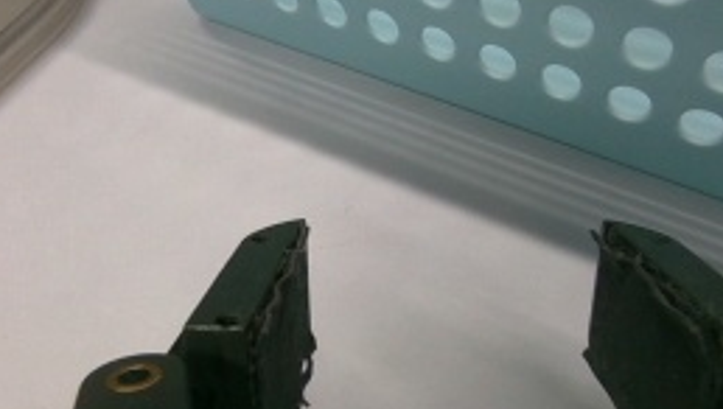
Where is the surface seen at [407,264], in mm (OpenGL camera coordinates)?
(11, -14, -136)

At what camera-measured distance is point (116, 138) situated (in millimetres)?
171

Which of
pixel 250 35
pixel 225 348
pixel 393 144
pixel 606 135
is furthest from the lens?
pixel 250 35

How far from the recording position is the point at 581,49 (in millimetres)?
120

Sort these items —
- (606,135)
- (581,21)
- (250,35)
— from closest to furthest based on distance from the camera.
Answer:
(581,21) < (606,135) < (250,35)

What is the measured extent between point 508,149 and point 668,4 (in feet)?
0.179

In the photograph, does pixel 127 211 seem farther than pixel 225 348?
Yes

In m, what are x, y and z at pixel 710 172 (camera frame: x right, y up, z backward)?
(0.075, 0.007, -0.127)

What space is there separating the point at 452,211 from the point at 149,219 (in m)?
0.074

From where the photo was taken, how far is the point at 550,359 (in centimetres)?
11.9

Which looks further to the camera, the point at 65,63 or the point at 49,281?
the point at 65,63

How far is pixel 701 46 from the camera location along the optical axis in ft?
0.343

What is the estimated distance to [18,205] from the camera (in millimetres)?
162

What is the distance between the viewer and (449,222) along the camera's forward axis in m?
0.141

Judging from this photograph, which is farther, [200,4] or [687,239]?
[200,4]

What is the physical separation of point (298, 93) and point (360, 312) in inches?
2.72

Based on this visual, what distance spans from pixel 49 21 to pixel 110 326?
0.372ft

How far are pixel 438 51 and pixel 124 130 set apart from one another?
0.293 feet

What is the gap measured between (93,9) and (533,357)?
175mm

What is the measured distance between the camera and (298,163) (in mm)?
157

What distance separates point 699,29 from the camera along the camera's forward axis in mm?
102

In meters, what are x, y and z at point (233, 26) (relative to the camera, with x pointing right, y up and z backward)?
(-0.038, 0.053, -0.186)

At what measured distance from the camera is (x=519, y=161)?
14.7 centimetres
